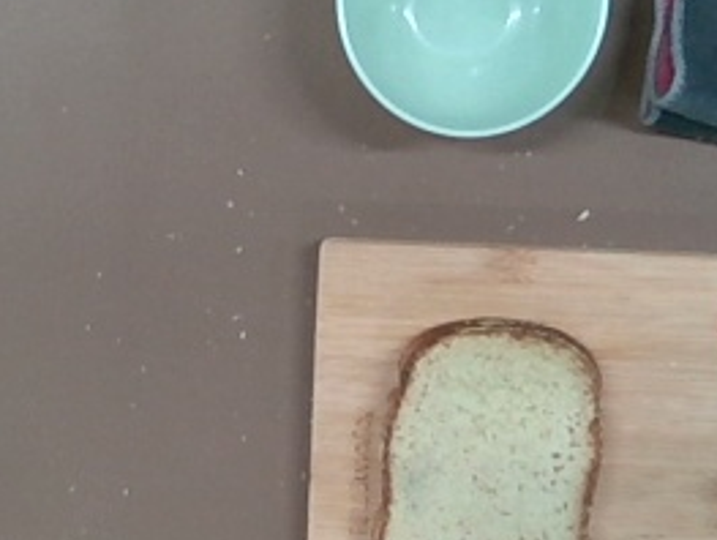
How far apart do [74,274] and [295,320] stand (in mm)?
117

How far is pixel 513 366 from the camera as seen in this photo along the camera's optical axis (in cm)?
53.6

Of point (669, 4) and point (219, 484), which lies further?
point (219, 484)

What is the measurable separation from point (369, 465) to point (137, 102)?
21.9 cm

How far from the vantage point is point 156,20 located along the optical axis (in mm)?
519

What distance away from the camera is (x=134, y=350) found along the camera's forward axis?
54.7 cm

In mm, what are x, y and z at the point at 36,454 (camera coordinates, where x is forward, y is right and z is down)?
(556, -173, 99)

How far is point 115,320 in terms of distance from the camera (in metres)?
0.544

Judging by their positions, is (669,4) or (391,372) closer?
(669,4)

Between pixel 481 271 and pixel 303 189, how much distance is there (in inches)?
3.84

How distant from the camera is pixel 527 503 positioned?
549 millimetres

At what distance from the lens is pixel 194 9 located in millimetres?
518

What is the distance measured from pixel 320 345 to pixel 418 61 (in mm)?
148

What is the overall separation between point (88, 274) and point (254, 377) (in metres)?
0.101

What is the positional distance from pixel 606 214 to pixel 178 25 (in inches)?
9.17

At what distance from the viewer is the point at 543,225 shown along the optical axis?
1.765 feet

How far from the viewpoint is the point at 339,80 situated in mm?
525

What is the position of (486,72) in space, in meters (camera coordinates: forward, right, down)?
(0.507, 0.060, -0.094)

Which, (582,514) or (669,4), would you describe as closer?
(669,4)

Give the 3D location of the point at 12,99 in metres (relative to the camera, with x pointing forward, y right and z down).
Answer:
(0.525, -0.174, -0.086)

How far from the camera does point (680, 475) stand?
54.7 cm
